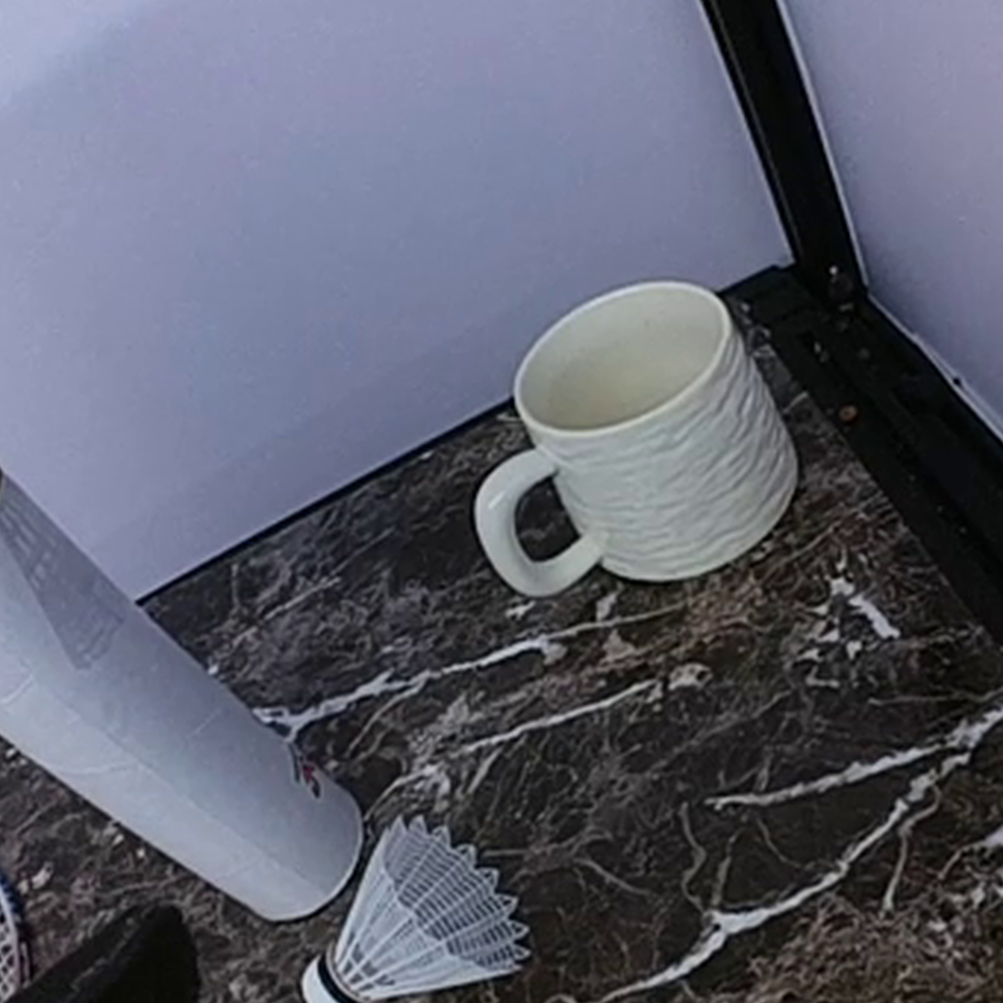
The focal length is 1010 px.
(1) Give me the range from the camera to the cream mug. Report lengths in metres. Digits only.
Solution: 0.374
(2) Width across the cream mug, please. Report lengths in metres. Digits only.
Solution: 0.122
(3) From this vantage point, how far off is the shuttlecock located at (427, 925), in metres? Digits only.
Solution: 0.287
